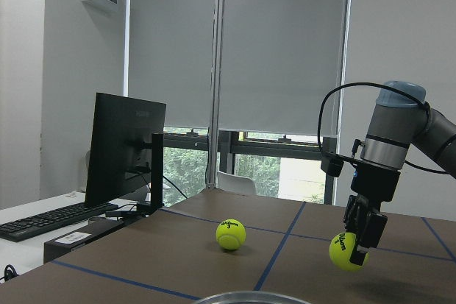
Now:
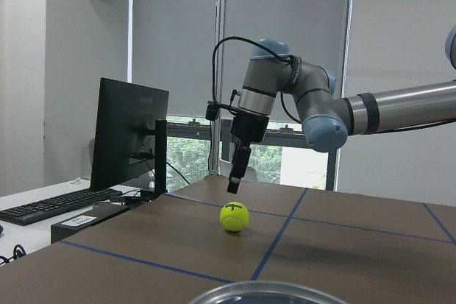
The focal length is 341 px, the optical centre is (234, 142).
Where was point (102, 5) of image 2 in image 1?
[101, 17]
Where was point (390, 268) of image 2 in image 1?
[390, 288]
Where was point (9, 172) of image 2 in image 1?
[4, 184]
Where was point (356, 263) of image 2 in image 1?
[355, 283]
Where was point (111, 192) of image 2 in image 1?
[107, 206]
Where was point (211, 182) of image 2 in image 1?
[208, 196]
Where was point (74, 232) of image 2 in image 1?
[67, 250]
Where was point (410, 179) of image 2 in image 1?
[409, 190]
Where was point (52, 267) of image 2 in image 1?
[43, 290]
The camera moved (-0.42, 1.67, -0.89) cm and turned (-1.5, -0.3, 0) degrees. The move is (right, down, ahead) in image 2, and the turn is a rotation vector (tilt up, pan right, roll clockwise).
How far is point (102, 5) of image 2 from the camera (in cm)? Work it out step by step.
Same point in image 1: (101, 17)
Lens distortion: small
Corrected for the turn = (101, 17) rotated by (1.5, 0.3, 0) degrees = (102, 7)
Disparity in y = 7 - 5 = 2 px, too small to triangulate
Estimated depth: about 250.2 cm
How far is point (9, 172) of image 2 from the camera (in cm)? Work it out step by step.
Same point in image 1: (4, 184)
Lens distortion: small
Corrected for the turn = (4, 184) rotated by (1.5, 0.3, 0) degrees = (7, 175)
Disparity in y = 175 - 172 = 3 px, too small to triangulate
Estimated depth: about 225.5 cm
